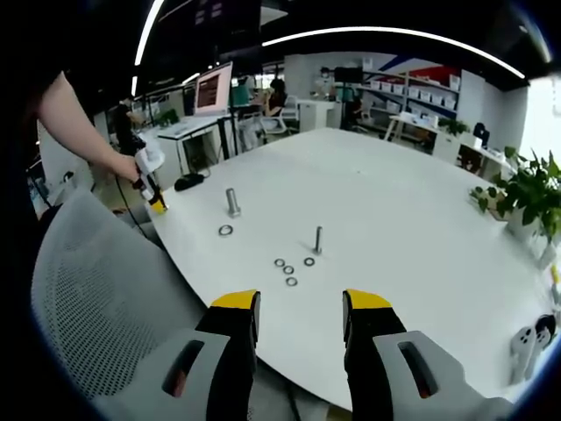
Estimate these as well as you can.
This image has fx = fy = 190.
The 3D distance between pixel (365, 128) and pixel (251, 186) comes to 463.6 centimeters.
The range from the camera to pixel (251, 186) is 52.6 centimeters.
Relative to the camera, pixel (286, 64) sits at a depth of 477.9 centimeters.
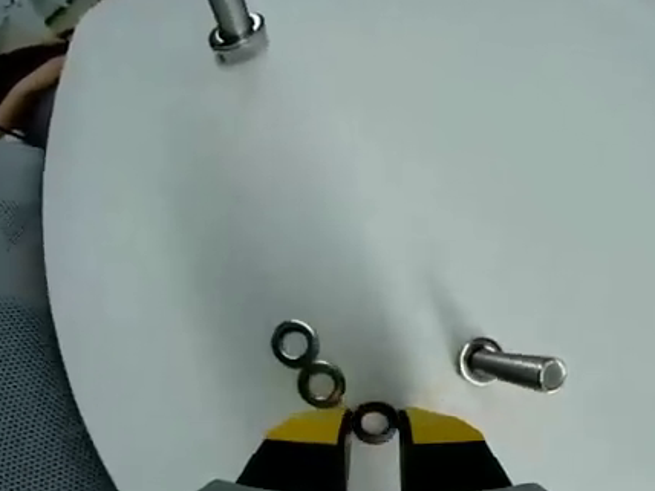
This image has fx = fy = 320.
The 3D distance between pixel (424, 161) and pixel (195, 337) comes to 13.2 centimeters.
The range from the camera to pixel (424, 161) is 14.3 centimeters.
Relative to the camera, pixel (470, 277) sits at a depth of 12.7 centimeters.
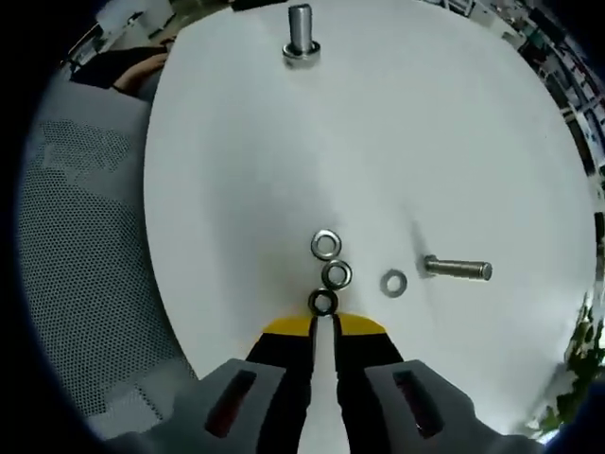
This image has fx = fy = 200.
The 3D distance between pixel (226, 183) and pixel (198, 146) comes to 5.0 centimeters.
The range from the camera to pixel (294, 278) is 12.5 centimeters.
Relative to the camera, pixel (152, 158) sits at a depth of 13.6 centimeters.
